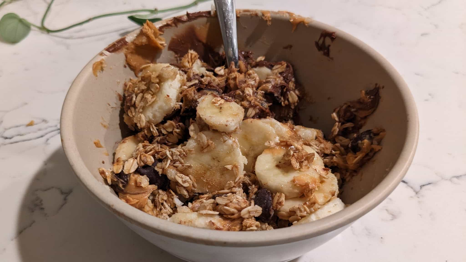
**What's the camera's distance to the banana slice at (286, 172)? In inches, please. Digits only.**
7.6

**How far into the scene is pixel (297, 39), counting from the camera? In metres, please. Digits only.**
0.245

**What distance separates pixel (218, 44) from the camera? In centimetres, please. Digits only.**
25.7

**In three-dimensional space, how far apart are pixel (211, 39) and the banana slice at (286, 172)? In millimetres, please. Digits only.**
110

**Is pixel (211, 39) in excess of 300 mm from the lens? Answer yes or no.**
no

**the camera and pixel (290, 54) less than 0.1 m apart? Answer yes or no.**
no

